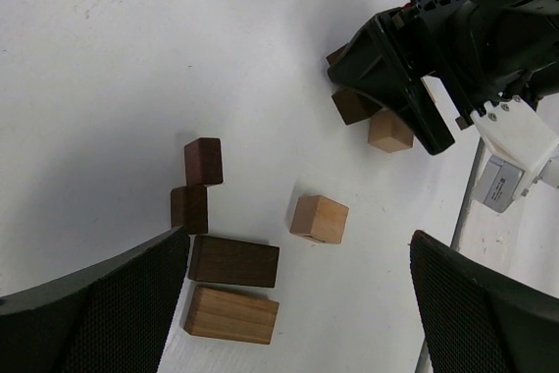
> Compared with the tan cube seen at (x=319, y=219), which side edge of the frame is the dark bar seen at (x=233, y=260) closer to, left or right?
(a) left
(b) right
(a) left
> Which side of the tan cube seen at (x=319, y=219), left or right, should a spoon go if it must sit between the tan cube seen at (x=319, y=219) and the tan bar seen at (x=230, y=314) in the picture?
(a) right
(b) left
(b) left
